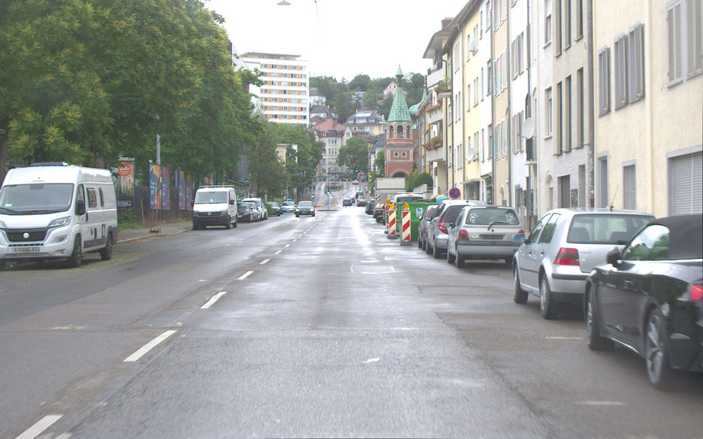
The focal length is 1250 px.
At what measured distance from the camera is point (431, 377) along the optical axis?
10.8 metres

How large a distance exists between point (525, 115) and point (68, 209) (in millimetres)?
30233

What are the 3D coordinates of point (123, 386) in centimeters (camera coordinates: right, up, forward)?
(-183, -138, 1019)

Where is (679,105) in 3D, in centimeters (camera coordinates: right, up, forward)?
(743, 245, 2824)

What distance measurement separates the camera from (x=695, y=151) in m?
26.9

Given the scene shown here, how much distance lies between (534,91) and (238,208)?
2136 cm

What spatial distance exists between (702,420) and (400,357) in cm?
380

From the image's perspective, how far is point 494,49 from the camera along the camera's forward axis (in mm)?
67401

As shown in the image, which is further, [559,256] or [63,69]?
[63,69]

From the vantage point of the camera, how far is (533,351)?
1254 centimetres

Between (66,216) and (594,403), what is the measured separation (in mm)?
21532

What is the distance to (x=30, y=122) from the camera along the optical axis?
33821mm

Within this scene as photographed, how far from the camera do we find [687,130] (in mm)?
27562

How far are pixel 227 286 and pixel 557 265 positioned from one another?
7.04m

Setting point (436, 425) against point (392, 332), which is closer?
point (436, 425)

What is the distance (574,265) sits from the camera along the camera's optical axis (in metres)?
15.5

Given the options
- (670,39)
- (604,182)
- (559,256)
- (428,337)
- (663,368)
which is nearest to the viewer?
(663,368)

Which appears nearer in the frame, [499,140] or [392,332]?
[392,332]

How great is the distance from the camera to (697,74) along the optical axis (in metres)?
26.7

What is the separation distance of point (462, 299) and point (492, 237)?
9.47m

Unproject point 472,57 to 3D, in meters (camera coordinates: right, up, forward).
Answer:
(7.59, 9.60, 77.20)

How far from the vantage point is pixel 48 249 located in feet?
95.0

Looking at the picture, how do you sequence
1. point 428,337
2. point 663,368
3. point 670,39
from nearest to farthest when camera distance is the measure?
1. point 663,368
2. point 428,337
3. point 670,39
